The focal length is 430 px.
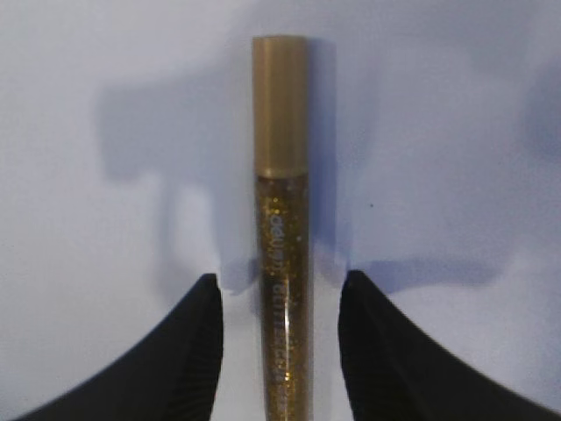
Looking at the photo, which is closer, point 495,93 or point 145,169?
point 495,93

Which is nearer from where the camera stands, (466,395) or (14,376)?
(466,395)

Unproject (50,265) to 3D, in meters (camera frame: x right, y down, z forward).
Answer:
(-0.077, 0.024, 0.144)

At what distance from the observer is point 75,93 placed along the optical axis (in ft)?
0.393

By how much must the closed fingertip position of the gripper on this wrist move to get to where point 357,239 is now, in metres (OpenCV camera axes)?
(0.022, -0.012, 0.001)

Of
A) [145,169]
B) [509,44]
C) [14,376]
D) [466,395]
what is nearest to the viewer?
[466,395]

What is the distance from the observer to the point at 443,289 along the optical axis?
0.123 m

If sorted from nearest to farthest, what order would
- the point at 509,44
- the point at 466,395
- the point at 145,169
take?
the point at 466,395
the point at 509,44
the point at 145,169

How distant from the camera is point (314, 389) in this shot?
0.146 m

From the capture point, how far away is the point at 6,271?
0.486 feet

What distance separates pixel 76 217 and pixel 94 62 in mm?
49

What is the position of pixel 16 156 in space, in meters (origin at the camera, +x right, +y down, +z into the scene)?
(-0.080, -0.011, 0.130)

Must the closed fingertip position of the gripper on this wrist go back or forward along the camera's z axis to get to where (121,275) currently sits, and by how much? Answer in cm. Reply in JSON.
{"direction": "forward", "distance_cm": 2.0}

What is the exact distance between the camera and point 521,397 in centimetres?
6.5

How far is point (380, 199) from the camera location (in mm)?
116

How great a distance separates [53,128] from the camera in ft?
0.410

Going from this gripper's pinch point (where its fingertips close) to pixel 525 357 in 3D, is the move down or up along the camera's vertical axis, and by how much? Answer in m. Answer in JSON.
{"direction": "down", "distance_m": 0.023}

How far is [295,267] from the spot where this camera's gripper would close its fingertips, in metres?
0.009

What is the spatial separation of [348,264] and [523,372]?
0.204ft

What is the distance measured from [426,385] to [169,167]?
3.41 inches

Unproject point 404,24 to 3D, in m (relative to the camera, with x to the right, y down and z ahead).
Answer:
(0.028, -0.039, 0.100)

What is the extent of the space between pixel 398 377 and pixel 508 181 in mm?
64

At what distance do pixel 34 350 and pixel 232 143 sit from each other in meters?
0.114

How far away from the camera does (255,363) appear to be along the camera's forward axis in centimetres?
14.5

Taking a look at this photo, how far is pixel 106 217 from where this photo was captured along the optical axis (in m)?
0.133

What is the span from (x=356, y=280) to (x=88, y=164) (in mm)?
83
